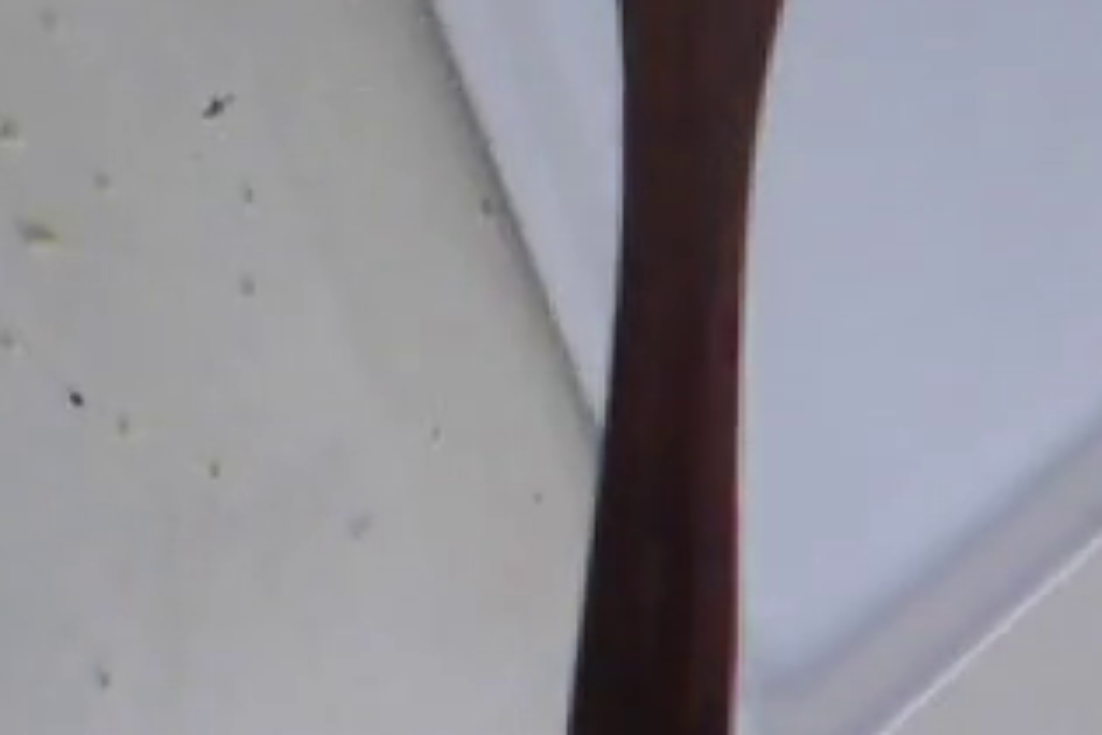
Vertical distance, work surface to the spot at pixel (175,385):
0.000 meters
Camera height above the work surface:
0.212 meters
